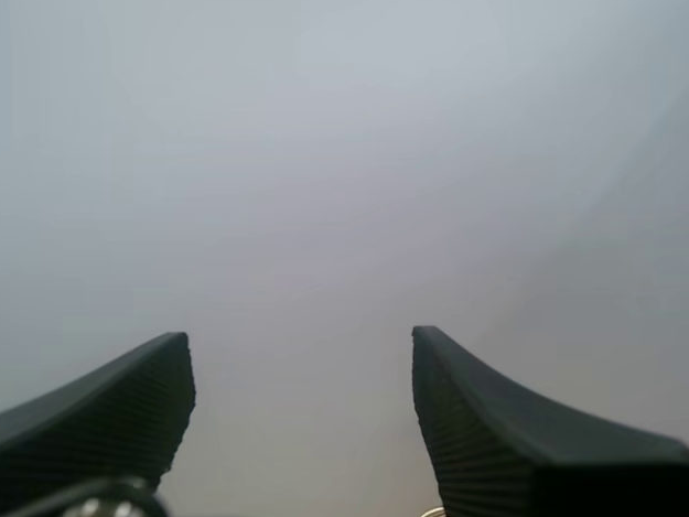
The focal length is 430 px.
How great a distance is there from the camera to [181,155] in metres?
0.456

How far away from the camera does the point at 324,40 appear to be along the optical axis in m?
0.449

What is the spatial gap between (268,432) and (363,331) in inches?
6.63

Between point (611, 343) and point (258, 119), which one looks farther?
point (611, 343)

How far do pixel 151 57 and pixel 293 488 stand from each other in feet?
1.686

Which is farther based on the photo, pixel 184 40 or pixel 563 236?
pixel 563 236

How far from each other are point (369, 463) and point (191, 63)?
49.7 centimetres

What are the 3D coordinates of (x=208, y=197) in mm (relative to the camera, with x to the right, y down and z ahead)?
(-147, -66, 467)

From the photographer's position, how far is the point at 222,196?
1.534 ft

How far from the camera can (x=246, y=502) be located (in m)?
0.527

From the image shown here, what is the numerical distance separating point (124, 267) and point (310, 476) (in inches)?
13.01

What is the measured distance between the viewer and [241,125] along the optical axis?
0.456 meters

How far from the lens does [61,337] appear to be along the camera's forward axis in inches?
19.21

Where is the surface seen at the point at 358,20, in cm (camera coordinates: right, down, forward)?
(1.5, -25.3, 45.1)

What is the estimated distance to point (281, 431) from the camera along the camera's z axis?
0.516 meters

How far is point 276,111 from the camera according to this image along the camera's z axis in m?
0.456

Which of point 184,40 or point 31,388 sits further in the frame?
point 31,388

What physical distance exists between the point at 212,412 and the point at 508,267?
1.278 ft

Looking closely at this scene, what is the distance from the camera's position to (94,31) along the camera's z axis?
16.80 inches

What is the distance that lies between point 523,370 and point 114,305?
1.585 feet

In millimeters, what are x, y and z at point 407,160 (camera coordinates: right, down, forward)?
(70, -109, 477)
